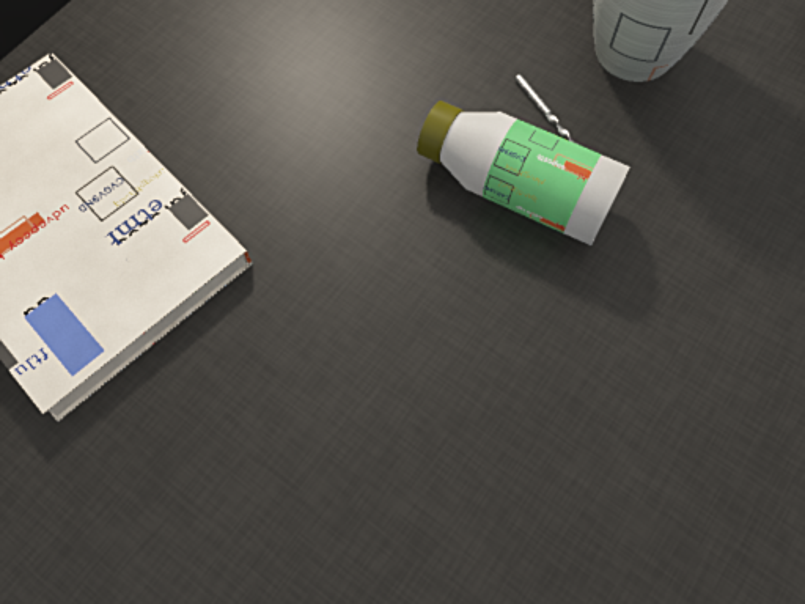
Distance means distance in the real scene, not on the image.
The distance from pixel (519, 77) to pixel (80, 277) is 26 cm.
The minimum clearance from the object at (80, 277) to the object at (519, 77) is 18 cm.
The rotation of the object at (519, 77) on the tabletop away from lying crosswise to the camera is 59°.
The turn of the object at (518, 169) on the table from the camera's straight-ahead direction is 60°.
